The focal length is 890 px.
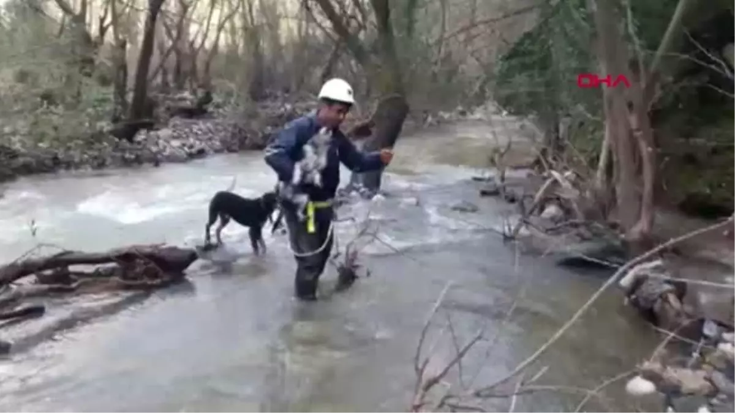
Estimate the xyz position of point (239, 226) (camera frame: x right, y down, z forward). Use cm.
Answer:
(-180, 28, 1245)

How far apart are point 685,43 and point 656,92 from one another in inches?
42.6

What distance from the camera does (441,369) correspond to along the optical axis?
6.86 metres

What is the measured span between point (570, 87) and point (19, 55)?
1091 cm

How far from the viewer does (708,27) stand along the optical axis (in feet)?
40.2

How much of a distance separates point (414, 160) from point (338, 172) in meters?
13.5

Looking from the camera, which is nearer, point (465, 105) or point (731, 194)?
point (731, 194)

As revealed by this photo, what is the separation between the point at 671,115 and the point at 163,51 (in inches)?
763

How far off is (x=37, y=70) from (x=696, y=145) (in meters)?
12.9

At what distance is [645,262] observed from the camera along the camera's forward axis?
901 centimetres

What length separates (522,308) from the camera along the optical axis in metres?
8.61

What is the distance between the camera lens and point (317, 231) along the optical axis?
8070 mm

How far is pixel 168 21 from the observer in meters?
28.3

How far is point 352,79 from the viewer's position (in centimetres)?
2584

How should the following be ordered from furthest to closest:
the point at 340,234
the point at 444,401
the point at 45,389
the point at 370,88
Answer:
the point at 370,88 → the point at 340,234 → the point at 45,389 → the point at 444,401

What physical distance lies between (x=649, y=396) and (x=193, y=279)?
5213mm

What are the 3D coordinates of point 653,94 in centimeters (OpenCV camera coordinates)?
(343, -134, 1063)

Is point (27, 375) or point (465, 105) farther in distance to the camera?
point (465, 105)

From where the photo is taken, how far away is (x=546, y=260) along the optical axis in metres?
10.5

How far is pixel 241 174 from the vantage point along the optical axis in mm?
18250

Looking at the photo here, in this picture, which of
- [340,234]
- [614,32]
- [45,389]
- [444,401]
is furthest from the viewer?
[340,234]

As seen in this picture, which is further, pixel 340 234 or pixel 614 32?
pixel 340 234

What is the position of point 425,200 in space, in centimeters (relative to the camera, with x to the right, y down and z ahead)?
(100, -11, 1533)
